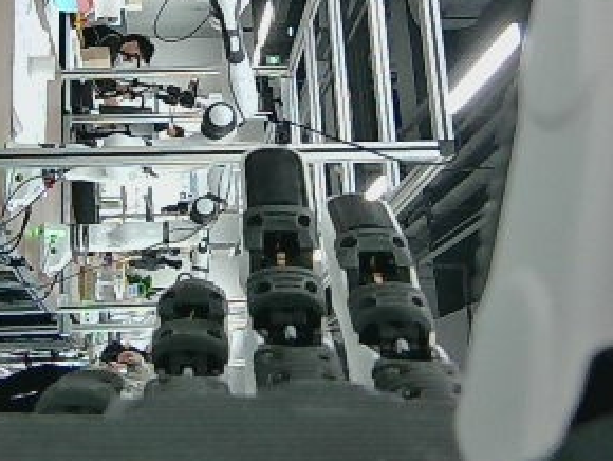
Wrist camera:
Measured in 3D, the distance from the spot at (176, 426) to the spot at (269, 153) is 0.15 m.
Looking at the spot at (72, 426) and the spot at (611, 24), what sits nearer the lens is the spot at (611, 24).
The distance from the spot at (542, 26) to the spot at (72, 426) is 0.07 m.
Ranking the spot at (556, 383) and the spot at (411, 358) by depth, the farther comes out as the spot at (411, 358).
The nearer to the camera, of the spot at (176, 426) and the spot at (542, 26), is the spot at (542, 26).
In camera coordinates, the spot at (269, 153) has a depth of 0.27 m.
